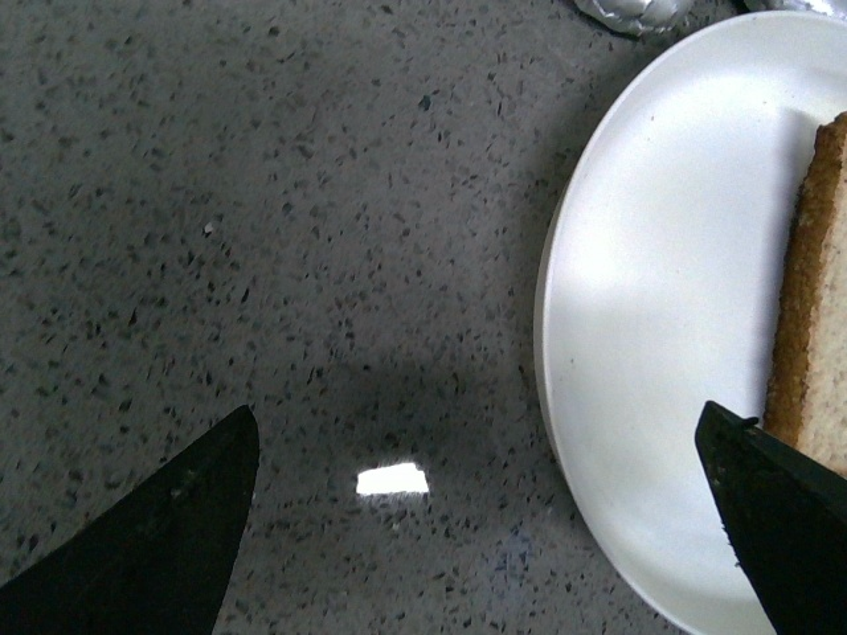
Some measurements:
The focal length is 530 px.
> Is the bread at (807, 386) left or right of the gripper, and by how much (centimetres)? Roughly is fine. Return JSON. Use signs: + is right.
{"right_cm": 10}
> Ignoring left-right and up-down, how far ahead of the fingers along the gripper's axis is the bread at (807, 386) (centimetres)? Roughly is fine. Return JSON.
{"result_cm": 5}
